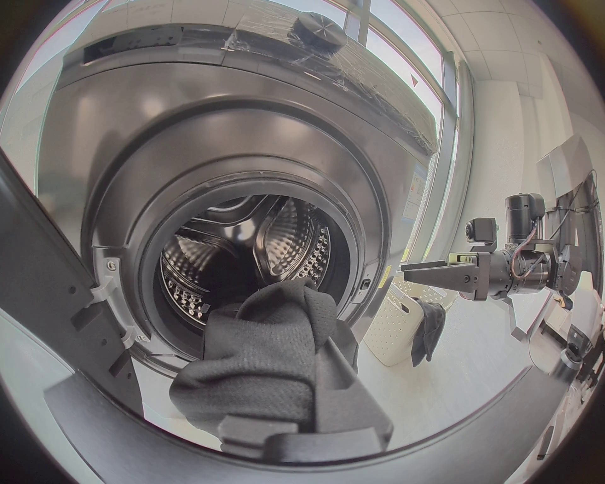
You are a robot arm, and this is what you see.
**From this vantage point, how far off is the drum near (253, 253) in cm?**
~48.2 cm.

**Say whether the spot at (281, 222) is located less than 25 cm from the camera that shot this. Return a boolean.**
False

**Work out how far the spot at (259, 204) is from the camera's viewpoint. Report lengths in cm.**
~43.6 cm.

